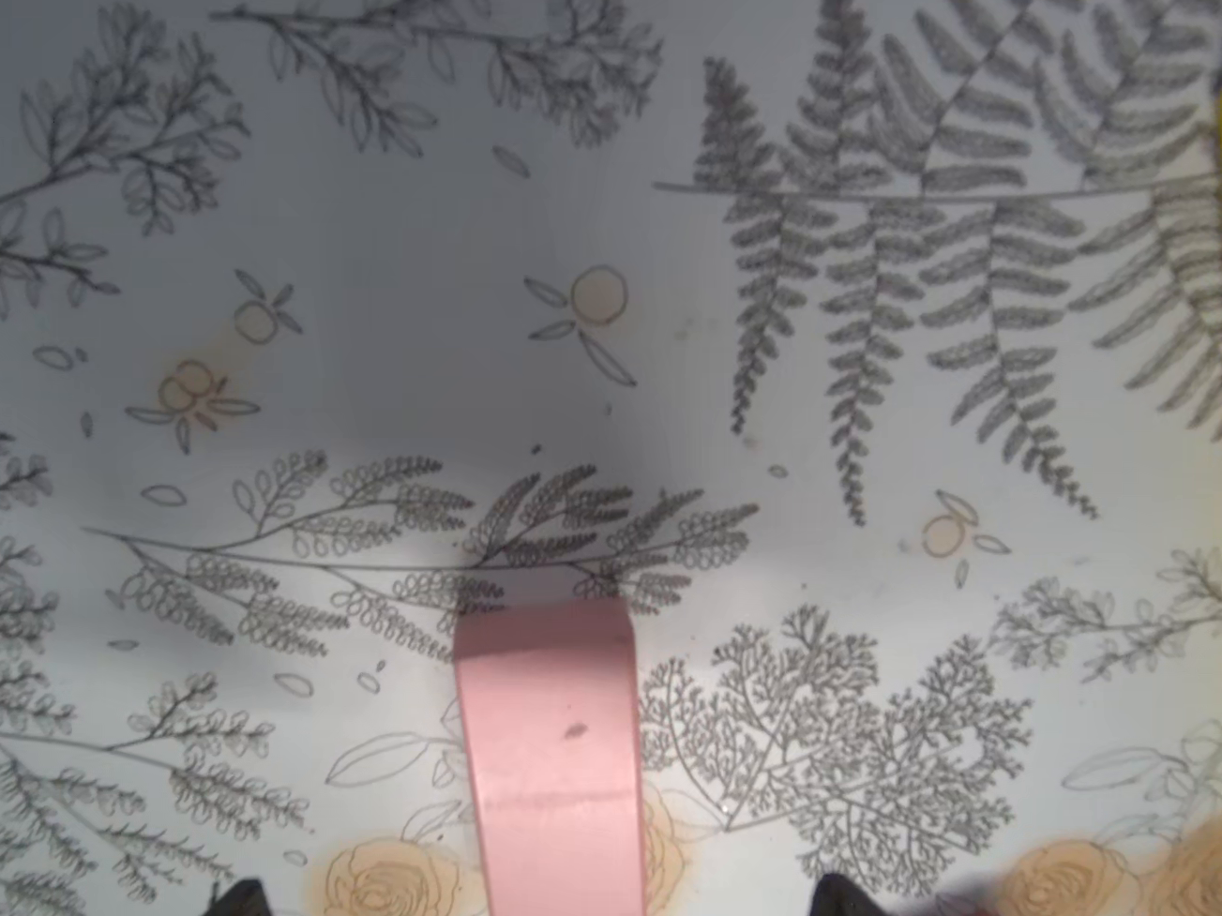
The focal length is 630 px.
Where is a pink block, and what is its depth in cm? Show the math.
Location: (544, 665)
Edges: (473, 788), (638, 767)
Span in the image = √((638 - 473)² + (788 - 767)²) = 166 px
Actual span ≈ 2.8 cm
Depth = focal length × actual span / span in the image = 630 × 2.8 / 166 = 10.6 cm
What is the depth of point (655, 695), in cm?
11.9
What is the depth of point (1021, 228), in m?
0.097
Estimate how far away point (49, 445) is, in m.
0.099
